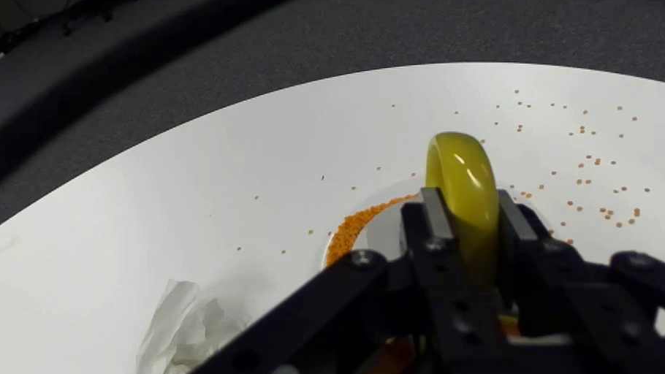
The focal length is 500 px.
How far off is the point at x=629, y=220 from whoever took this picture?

Roughly 0.410 m.

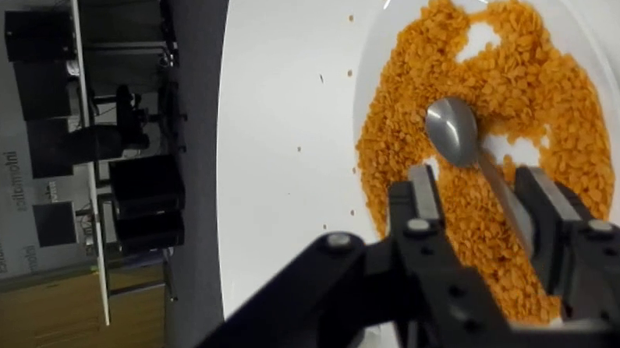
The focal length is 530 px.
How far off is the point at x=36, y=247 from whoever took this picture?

Roughly 5.838 m.

